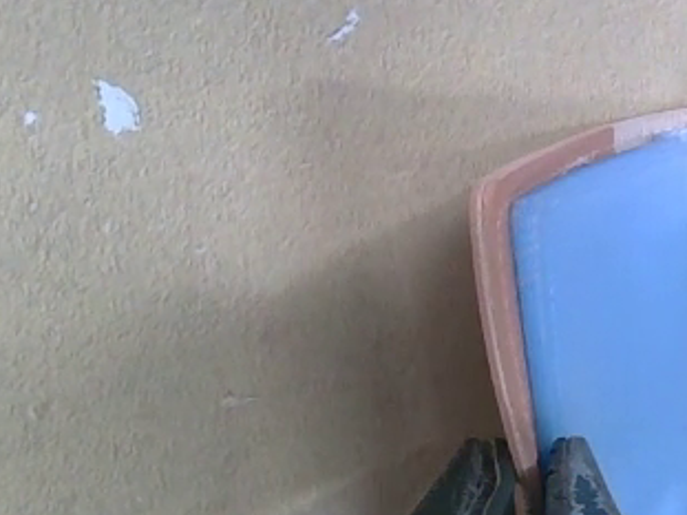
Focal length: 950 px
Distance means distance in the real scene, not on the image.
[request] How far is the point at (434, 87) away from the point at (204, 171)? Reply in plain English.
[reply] I'd say 4.1 centimetres.
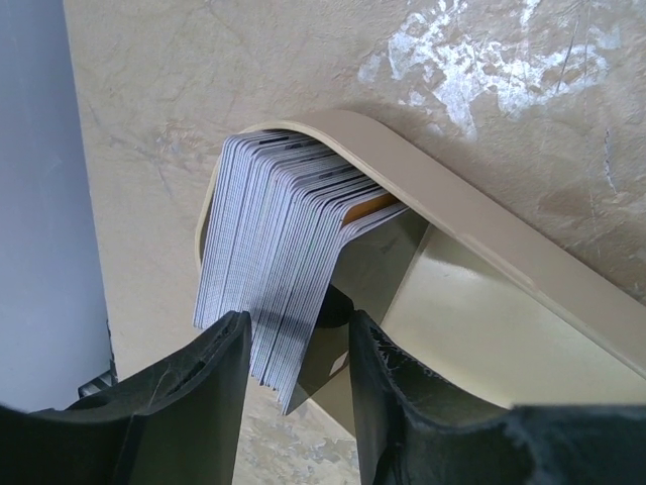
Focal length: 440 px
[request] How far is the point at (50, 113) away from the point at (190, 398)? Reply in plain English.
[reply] I'd say 30.8 centimetres.
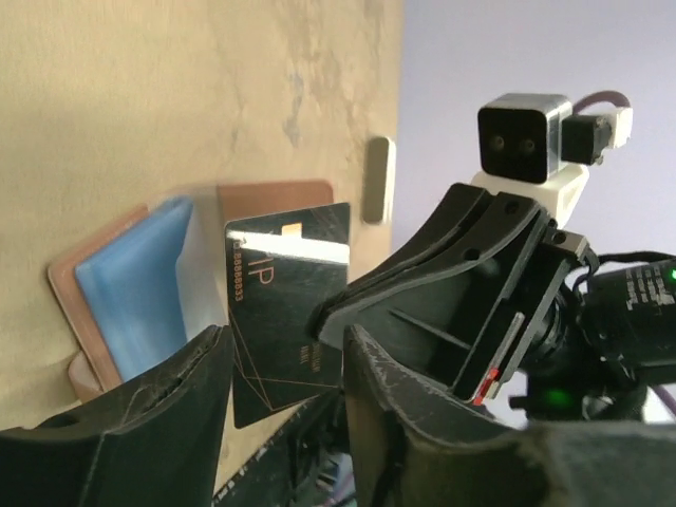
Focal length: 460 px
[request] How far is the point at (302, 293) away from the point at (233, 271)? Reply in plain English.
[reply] I'd say 2.9 centimetres.
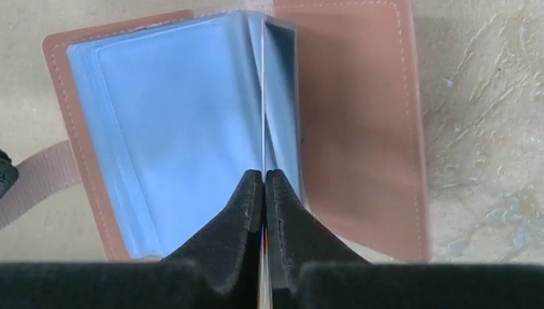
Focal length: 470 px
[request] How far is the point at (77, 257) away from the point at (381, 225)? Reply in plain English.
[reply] I'd say 18.9 centimetres.
